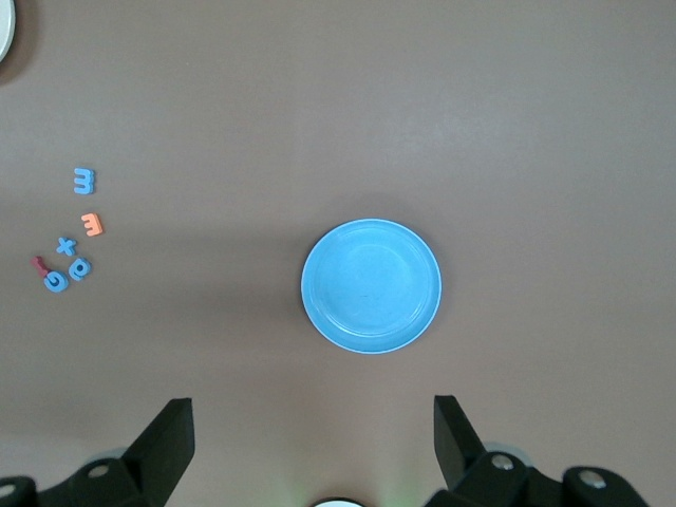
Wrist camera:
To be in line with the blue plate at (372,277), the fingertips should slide 6.1 cm right.
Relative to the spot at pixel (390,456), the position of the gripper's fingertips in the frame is higher.
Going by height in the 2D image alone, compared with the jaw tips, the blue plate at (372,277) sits higher.
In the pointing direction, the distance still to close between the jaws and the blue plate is 42.9 cm.
